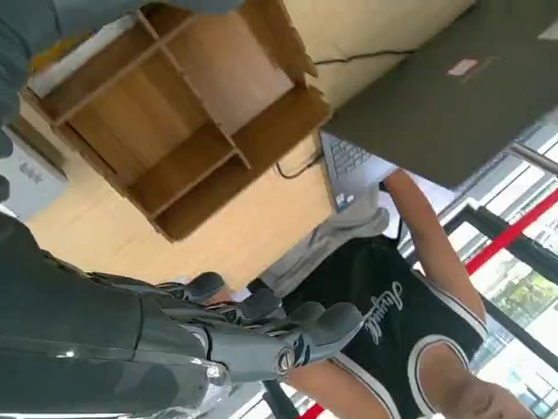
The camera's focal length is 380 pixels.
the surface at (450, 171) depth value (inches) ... 15.1
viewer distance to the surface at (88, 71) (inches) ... 11.1
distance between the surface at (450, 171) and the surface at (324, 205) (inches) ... 14.1
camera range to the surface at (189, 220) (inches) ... 13.4
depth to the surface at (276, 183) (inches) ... 23.4
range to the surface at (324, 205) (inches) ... 28.7
